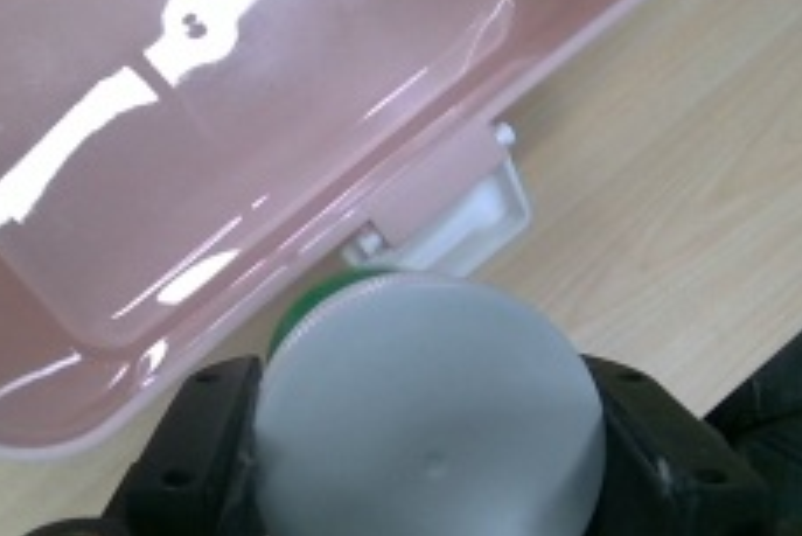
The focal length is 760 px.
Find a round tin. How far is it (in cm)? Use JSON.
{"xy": [422, 474], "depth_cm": 8.5}
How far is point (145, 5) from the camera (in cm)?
25.6
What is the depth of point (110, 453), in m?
0.280
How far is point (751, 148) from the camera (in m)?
0.312
